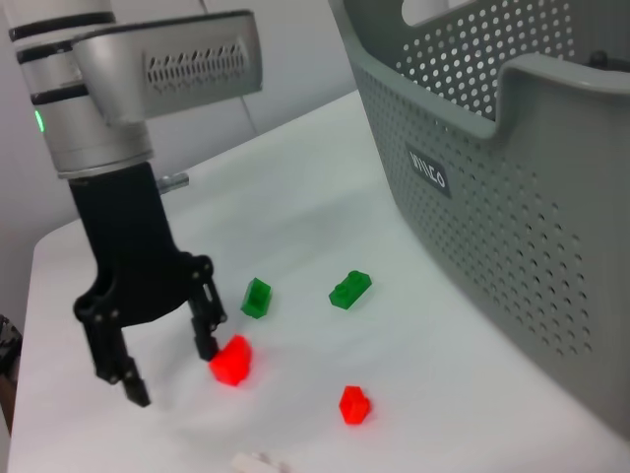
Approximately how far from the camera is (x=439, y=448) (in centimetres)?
32.4

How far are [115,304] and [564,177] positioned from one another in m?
0.25

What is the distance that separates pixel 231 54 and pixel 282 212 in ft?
1.01

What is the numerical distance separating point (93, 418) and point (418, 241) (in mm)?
280

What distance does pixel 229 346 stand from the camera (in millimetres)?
422

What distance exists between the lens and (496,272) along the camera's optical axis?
32.4 centimetres

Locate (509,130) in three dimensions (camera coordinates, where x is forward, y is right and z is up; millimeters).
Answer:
(237, 74, 43)

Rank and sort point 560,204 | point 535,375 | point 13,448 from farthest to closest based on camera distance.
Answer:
1. point 13,448
2. point 535,375
3. point 560,204

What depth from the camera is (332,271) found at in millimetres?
487

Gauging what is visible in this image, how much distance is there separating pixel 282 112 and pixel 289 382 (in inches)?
19.45

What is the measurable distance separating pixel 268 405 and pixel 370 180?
0.27m

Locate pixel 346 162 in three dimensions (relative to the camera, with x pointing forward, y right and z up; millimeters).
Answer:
(637, 27, 82)

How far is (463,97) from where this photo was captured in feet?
1.74

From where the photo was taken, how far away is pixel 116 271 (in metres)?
0.34

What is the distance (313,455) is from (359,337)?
0.09 meters

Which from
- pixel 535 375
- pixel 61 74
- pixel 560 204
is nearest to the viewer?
pixel 560 204

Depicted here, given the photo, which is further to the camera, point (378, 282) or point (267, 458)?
point (378, 282)

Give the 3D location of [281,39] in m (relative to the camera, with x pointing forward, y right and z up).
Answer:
(0.770, -0.051, 0.256)

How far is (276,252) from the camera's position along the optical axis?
53.8 centimetres

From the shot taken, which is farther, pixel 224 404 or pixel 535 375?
pixel 224 404

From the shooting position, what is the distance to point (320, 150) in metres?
0.69

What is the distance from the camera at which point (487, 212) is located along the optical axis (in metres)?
0.30

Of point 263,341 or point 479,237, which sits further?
point 263,341
